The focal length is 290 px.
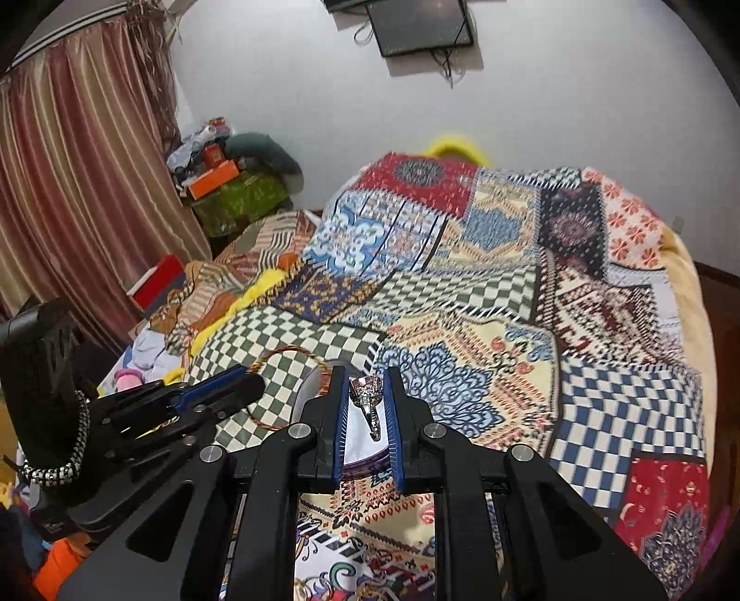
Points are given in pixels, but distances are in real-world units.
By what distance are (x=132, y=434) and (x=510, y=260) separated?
1.496 ft

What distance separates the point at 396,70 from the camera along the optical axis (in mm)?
918

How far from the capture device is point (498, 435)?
16.7 cm

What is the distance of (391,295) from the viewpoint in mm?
369

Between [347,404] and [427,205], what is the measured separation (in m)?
0.483

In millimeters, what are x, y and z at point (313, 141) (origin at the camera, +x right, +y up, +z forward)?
(-253, 892, 1355)

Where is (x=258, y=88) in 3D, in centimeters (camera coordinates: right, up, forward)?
(-57.7, 123.0, 119.1)

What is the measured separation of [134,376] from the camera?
0.579 metres

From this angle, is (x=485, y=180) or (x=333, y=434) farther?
(x=485, y=180)

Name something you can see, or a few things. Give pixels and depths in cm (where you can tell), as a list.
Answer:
- silver ring (367, 400)
- green box (240, 193): 135.1 cm
- orange box (214, 178): 122.0 cm

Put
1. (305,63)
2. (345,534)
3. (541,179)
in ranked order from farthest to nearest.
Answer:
(305,63) → (541,179) → (345,534)

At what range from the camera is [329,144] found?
1339 millimetres

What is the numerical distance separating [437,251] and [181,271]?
108.5 centimetres

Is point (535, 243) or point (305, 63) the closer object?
point (535, 243)

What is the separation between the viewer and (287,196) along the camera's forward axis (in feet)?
5.603

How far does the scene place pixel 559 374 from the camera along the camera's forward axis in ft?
0.621

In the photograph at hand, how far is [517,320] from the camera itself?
0.257 metres

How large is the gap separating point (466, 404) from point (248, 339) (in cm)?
24.1
